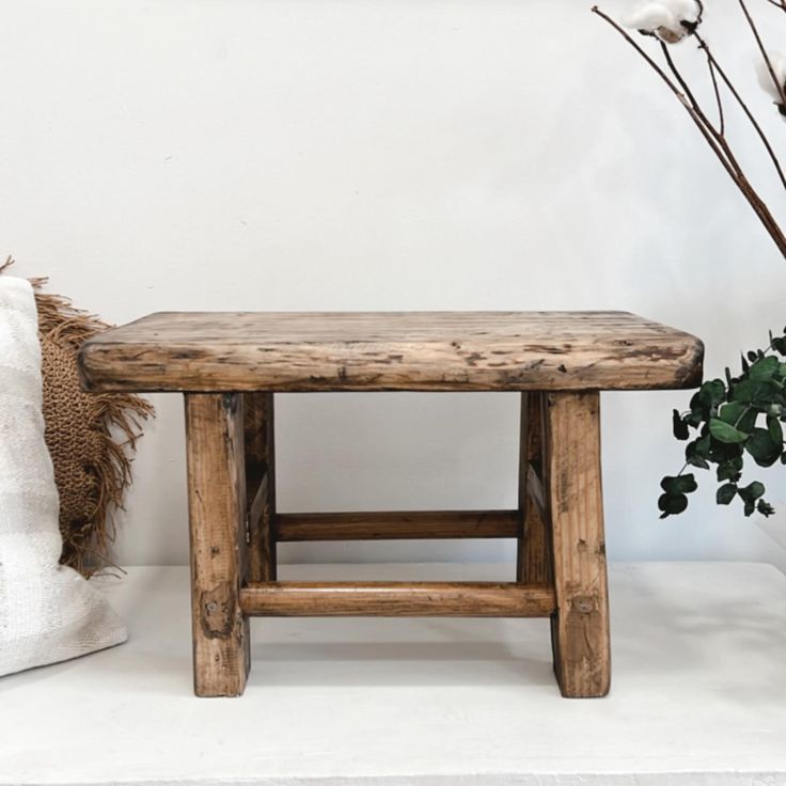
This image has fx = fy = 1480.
breadth of the bench leg near <577, 544> = 1.4 inches.
length (the bench leg near <577, 544>) = 8.0 inches.
the rustic wooden stool near <392, 363> end-to-end length = 16.1 inches.
the bench seat top near <392, 354> size along longest axis = 15.6 inches.
Distance (the thin twig near <717, 96>, the bench leg near <577, 544>) = 16.5 inches.
